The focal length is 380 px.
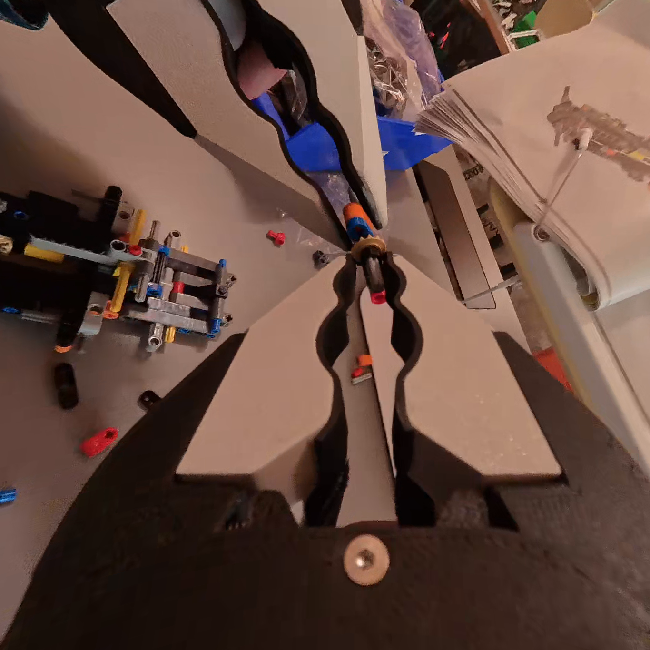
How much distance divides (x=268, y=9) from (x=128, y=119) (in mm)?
216

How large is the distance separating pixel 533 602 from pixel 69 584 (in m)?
0.059

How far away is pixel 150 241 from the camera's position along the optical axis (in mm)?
232

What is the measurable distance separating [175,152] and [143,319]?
0.145 meters

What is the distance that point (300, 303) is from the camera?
105 millimetres

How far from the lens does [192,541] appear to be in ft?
0.184

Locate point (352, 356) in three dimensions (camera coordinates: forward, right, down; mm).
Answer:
(348, 29, 26)

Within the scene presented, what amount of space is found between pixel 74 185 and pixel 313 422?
0.832ft

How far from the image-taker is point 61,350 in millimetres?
214

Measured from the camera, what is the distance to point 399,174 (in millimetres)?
510

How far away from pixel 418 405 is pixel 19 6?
0.272 m

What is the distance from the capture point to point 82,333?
0.707 feet

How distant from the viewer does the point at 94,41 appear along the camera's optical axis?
0.384ft

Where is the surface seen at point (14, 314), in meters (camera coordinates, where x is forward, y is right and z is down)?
(0.214, -0.152, -0.007)

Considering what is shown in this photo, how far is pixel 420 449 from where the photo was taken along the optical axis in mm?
70

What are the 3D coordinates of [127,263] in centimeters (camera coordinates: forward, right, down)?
(22.8, -10.7, -3.6)

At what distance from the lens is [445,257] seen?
1.710ft
